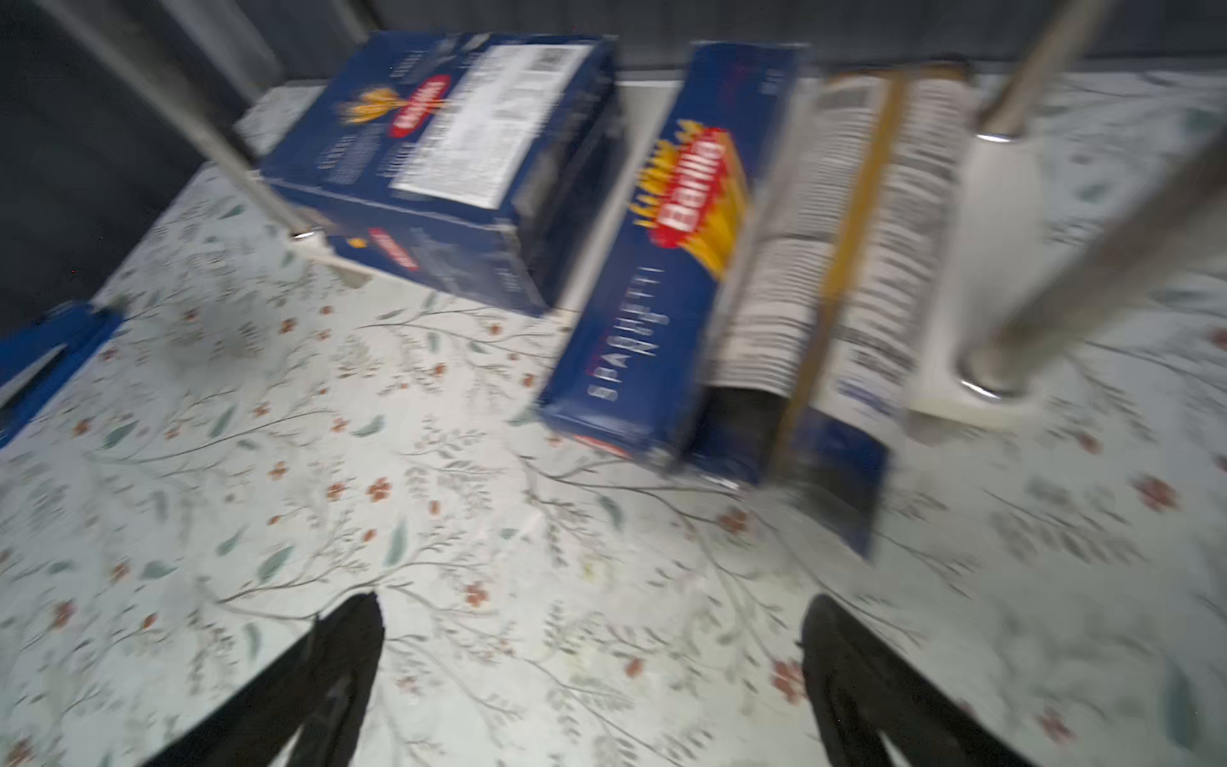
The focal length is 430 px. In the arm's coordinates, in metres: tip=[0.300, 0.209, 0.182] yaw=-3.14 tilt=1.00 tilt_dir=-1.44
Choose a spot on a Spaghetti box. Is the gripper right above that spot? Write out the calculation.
Spaghetti box: at (663, 266)
Going straight down, the gripper lands at: (648, 627)
Error right in the image ≈ 0.026 m
Error up in the image ≈ 0.144 m
Image right, in the arm's axes = (cos(yaw), sin(yaw)) = (cos(-3.14), sin(-3.14)) = (-1.000, -0.002)
Image up, in the arm's axes = (-sin(yaw), cos(yaw)) = (0.002, -1.000)
Move = error right × image right + error up × image up = 0.026 × (-1.000, -0.002) + 0.144 × (0.002, -1.000) = (-0.026, -0.144) m
New position = tip + move = (0.300, 0.209) + (-0.026, -0.144) = (0.274, 0.065) m
Length of the move = √((-0.026)² + (-0.144)²) = 0.146 m
Lined up (within 0.02 m)? 0.146 ≥ 0.02, so no
